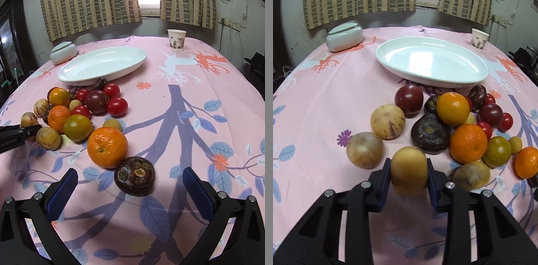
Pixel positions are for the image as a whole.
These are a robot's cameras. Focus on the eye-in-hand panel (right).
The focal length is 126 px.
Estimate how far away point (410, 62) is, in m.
0.251
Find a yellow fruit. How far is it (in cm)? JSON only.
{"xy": [408, 170], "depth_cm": 9.5}
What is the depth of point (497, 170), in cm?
13.1
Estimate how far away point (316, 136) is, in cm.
14.7
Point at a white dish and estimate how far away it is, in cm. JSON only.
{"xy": [431, 62], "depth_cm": 25.8}
